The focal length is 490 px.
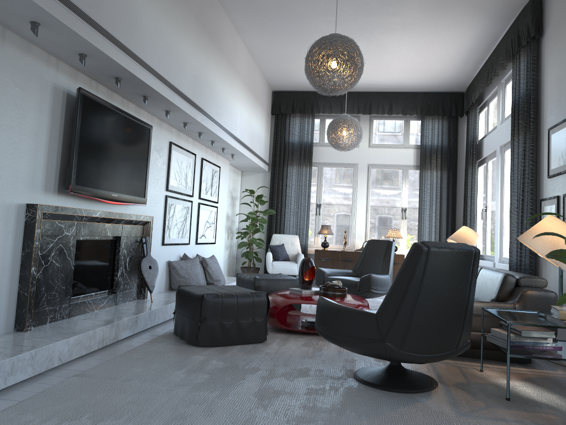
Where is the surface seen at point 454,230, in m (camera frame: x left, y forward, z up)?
(-2.76, 7.88, -0.60)

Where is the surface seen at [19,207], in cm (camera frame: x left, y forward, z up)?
(158, 293, -9)

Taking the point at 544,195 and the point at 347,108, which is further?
the point at 347,108

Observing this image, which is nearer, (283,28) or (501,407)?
(501,407)

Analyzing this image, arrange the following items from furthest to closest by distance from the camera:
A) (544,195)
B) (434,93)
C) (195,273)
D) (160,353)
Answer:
1. (434,93)
2. (195,273)
3. (544,195)
4. (160,353)

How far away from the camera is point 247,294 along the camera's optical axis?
3611 millimetres

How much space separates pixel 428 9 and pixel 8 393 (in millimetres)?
5048

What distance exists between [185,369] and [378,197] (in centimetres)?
587

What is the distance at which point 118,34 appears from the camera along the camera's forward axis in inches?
128

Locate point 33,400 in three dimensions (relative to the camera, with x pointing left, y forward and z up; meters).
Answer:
(1.13, 2.21, -0.94)

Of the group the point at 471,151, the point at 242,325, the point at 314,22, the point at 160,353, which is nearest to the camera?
the point at 160,353

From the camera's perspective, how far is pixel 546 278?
14.8 ft

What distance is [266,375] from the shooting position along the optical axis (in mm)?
2802

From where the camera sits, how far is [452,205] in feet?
26.0

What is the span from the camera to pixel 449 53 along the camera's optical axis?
21.2 ft

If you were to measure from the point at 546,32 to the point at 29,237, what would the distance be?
190 inches

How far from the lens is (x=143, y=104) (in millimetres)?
4331

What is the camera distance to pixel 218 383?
2.62 metres

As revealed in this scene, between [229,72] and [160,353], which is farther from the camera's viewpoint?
[229,72]

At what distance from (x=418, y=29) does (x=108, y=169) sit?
3.98 metres

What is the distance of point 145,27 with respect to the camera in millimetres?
3630

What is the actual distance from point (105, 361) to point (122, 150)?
1667mm

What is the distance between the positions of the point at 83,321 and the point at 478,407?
2.50 meters
